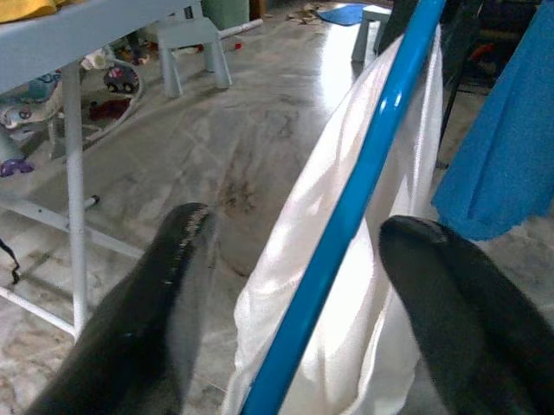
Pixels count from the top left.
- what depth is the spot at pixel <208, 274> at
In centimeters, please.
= 9
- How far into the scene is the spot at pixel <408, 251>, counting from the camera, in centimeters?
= 9
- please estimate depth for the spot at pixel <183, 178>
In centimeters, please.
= 130
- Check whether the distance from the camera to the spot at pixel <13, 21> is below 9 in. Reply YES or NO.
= NO.
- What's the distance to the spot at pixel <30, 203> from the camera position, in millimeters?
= 620
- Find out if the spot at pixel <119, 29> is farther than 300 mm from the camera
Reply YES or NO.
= YES.
